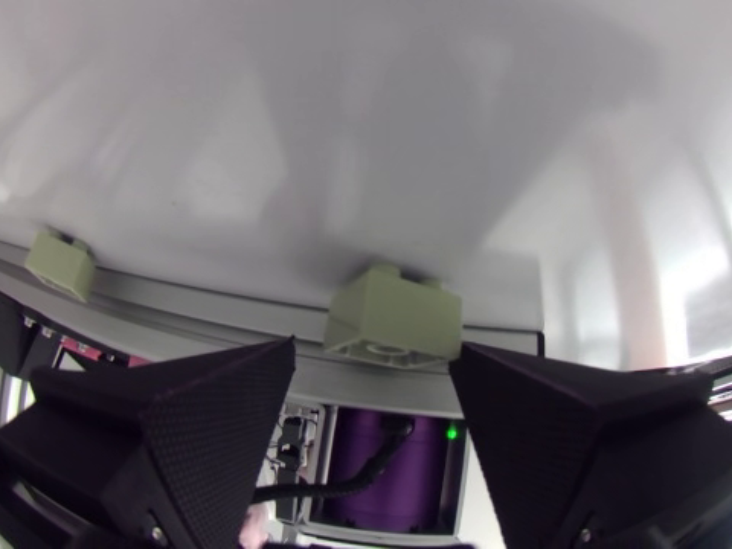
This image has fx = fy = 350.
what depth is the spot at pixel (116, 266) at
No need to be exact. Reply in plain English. The spot at pixel (116, 266) sits about 0.15 metres away.
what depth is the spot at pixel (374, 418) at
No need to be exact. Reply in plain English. The spot at pixel (374, 418) sits about 0.14 metres away.
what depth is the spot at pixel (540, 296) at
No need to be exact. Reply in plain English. The spot at pixel (540, 296) sits about 0.11 metres away.
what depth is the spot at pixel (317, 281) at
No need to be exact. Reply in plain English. The spot at pixel (317, 281) sits about 0.12 metres away.
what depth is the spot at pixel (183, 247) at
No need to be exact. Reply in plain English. The spot at pixel (183, 247) sits about 0.11 metres away.
